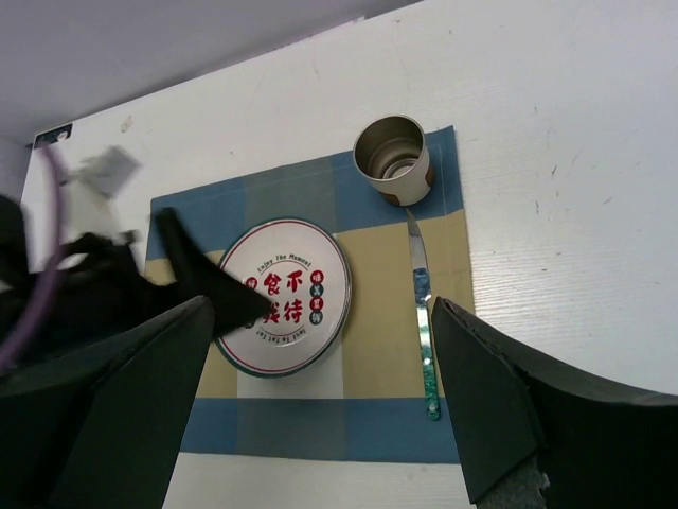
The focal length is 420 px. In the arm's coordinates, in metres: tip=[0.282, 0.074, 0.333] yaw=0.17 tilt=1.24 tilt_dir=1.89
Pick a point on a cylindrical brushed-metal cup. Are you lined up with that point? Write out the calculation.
Cylindrical brushed-metal cup: at (392, 158)
Going straight down, the gripper lands at: (453, 367)
Offset right in the image ≈ -0.051 m
Offset up in the image ≈ 0.246 m
Image right, in the arm's axes = (cos(yaw), sin(yaw)) = (cos(0.17), sin(0.17)) = (0.986, 0.169)
Image up, in the arm's axes = (-sin(yaw), cos(yaw)) = (-0.169, 0.986)
Move = offset right * image right + offset up * image up = -0.051 * (0.986, 0.169) + 0.246 * (-0.169, 0.986) = (-0.092, 0.234) m
Goal = tip + move = (0.282, 0.074) + (-0.092, 0.234) = (0.190, 0.308) m
Distance to move = sqrt((-0.092)^2 + 0.234^2) = 0.251 m
Lined up (within 0.02 m)? 0.251 >= 0.02, so no
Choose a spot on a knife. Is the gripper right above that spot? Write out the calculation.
Knife: at (420, 267)
Going straight down, the gripper lands at: (453, 367)
Offset right in the image ≈ -0.029 m
Offset up in the image ≈ 0.109 m
Image right, in the arm's axes = (cos(yaw), sin(yaw)) = (cos(0.17), sin(0.17)) = (0.986, 0.169)
Image up, in the arm's axes = (-sin(yaw), cos(yaw)) = (-0.169, 0.986)
Move = offset right * image right + offset up * image up = -0.029 * (0.986, 0.169) + 0.109 * (-0.169, 0.986) = (-0.047, 0.103) m
Goal = tip + move = (0.282, 0.074) + (-0.047, 0.103) = (0.235, 0.177) m
Distance to move = sqrt((-0.047)^2 + 0.103^2) = 0.113 m
Lined up (within 0.02 m)? 0.113 >= 0.02, so no
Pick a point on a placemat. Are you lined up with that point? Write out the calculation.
Placemat: at (354, 407)
Going straight down, the gripper lands at: (453, 367)
Offset right in the image ≈ -0.109 m
Offset up in the image ≈ -0.040 m
Image right, in the arm's axes = (cos(yaw), sin(yaw)) = (cos(0.17), sin(0.17)) = (0.986, 0.169)
Image up, in the arm's axes = (-sin(yaw), cos(yaw)) = (-0.169, 0.986)
Move = offset right * image right + offset up * image up = -0.109 * (0.986, 0.169) + (-0.040) * (-0.169, 0.986) = (-0.101, -0.058) m
Goal = tip + move = (0.282, 0.074) + (-0.101, -0.058) = (0.181, 0.016) m
Distance to move = sqrt((-0.101)^2 + (-0.058)^2) = 0.116 m
Lined up (within 0.02 m)? 0.116 >= 0.02, so no
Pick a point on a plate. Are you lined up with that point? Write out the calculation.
Plate: at (286, 259)
Going straight down, the gripper lands at: (453, 367)
Offset right in the image ≈ -0.199 m
Offset up in the image ≈ 0.139 m
Image right, in the arm's axes = (cos(yaw), sin(yaw)) = (cos(0.17), sin(0.17)) = (0.986, 0.169)
Image up, in the arm's axes = (-sin(yaw), cos(yaw)) = (-0.169, 0.986)
Move = offset right * image right + offset up * image up = -0.199 * (0.986, 0.169) + 0.139 * (-0.169, 0.986) = (-0.220, 0.103) m
Goal = tip + move = (0.282, 0.074) + (-0.220, 0.103) = (0.062, 0.177) m
Distance to move = sqrt((-0.220)^2 + 0.103^2) = 0.243 m
Lined up (within 0.02 m)? 0.243 >= 0.02, so no
